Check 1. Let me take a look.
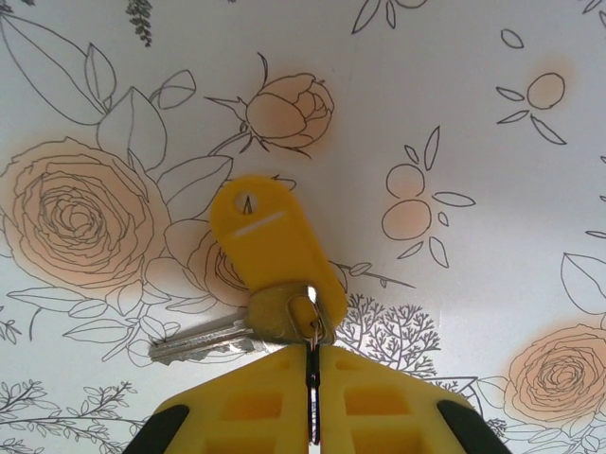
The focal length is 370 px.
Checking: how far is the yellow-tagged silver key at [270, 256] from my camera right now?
Its depth is about 9.4 centimetres.

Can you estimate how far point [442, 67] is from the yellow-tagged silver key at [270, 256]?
Around 5.9 centimetres.

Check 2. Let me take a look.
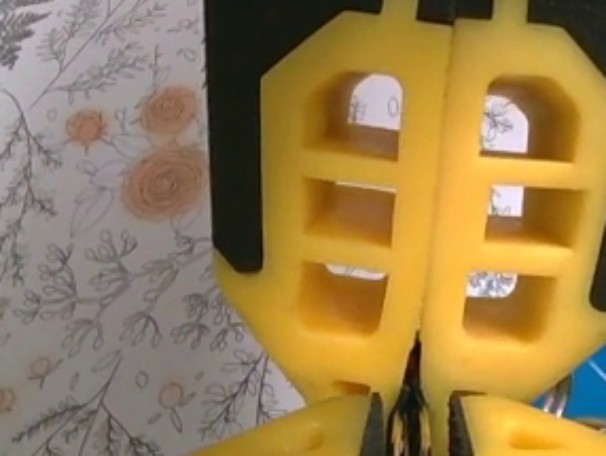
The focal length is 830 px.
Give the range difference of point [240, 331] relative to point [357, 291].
By about 21.8 centimetres.

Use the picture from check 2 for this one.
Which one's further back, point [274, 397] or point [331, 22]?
Looks like point [274, 397].

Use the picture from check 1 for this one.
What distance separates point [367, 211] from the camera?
9.2 centimetres or so.

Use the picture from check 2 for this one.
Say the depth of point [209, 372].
Around 32.0 centimetres.

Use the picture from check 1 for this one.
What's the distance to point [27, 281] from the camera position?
Roughly 9.6 centimetres from the viewpoint.

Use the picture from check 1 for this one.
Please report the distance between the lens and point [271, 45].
7.7 centimetres or so.

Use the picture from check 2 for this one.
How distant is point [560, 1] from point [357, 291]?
My estimate is 4.6 centimetres.

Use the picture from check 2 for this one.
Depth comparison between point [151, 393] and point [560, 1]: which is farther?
Point [151, 393] is more distant.

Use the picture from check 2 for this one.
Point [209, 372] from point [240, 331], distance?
Around 1.8 centimetres.

